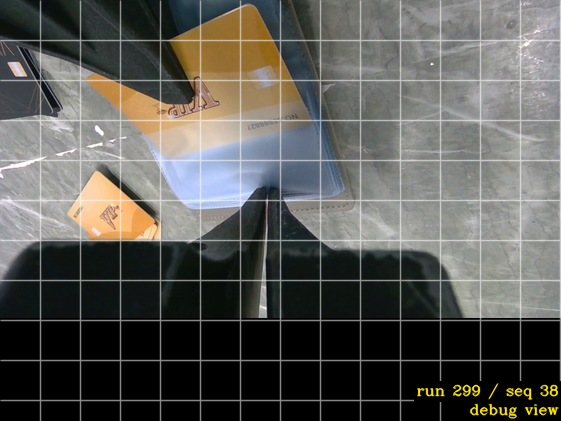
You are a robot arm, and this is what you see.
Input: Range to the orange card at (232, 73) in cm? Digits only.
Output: 11.3
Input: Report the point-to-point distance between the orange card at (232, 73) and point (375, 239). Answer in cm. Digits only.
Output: 11.7
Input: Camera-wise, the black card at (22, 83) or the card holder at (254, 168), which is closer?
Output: card holder
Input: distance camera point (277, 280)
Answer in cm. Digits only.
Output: 3.1
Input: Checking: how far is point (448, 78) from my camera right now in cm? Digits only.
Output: 10.6
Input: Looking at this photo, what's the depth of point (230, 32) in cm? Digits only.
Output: 10.4
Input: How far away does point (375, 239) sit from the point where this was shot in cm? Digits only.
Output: 16.0
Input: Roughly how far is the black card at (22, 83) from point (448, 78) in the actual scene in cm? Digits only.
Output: 22.8
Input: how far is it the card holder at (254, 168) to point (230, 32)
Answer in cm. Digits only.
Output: 6.3
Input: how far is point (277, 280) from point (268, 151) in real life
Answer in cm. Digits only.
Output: 10.4
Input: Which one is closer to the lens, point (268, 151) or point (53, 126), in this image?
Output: point (268, 151)
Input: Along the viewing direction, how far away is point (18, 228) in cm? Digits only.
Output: 31.2
